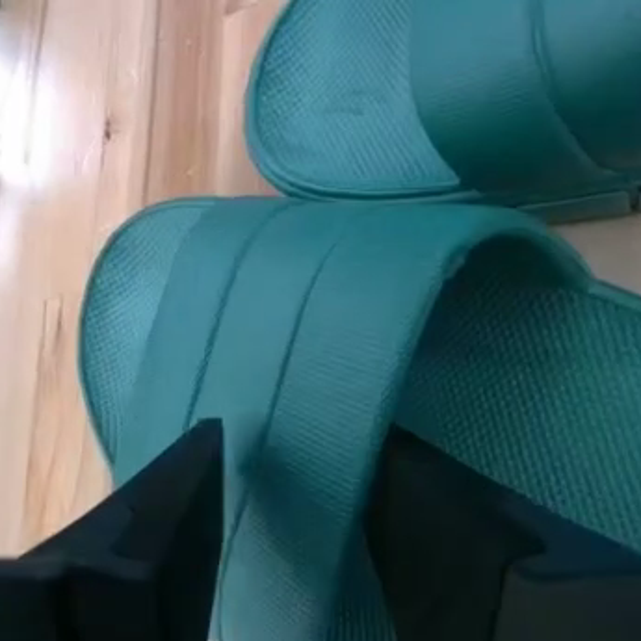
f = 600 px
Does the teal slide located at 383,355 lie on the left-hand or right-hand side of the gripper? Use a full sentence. Relative to my fingers, the teal slide located at 383,355 is on my right.
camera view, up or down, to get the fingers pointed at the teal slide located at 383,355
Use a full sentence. To face the teal slide located at 383,355 head-on, the arm should shift in its camera frame up.
